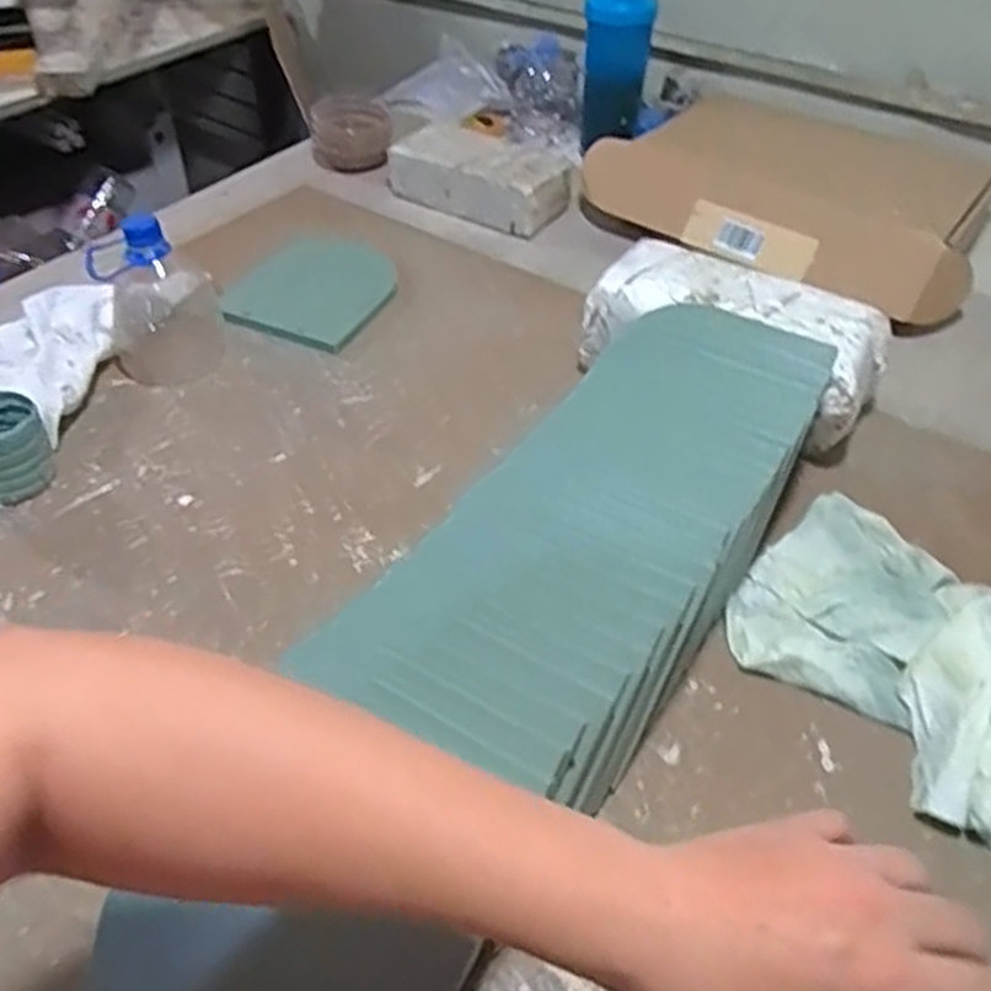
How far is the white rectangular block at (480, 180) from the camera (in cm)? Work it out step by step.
Endpoints: (389, 148), (568, 203)
Physical span ~ 22.5 cm
Apparent span = sqrt((568 - 389)**2 + (203 - 148)**2) = 187 px
Focal length ~ 890 px
Depth = focal length * physical span / apparent span = 890 * 22.5 / 187 = 107.1 cm
